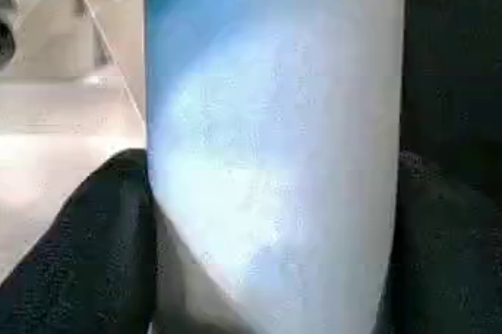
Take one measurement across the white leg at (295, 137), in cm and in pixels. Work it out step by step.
Physical span ≈ 3.8 cm
Edge pixels: (148, 134), (397, 140)
Apparent span = √((397 - 148)² + (140 - 134)²) = 249 px
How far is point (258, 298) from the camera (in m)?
0.08
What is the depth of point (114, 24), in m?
0.43
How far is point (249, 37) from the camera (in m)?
0.08
